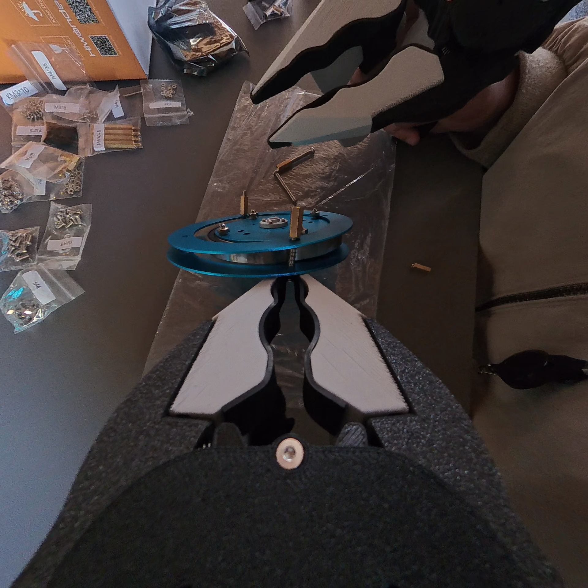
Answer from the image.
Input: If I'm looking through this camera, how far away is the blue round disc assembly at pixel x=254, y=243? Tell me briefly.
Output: 0.121 m or so.
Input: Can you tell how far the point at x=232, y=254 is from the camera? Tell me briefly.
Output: Around 0.116 m.
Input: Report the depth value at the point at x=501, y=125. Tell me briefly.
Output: Depth: 0.214 m.
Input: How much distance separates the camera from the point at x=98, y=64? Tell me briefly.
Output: Around 0.242 m.
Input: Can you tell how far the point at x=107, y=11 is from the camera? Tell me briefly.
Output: 0.207 m from the camera.
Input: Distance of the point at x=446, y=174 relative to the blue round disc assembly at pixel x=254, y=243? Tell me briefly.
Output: My estimate is 0.231 m.
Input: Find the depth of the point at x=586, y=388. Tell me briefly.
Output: The point at x=586, y=388 sits about 0.153 m away.
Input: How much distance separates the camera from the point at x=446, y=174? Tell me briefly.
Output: Close to 0.245 m.
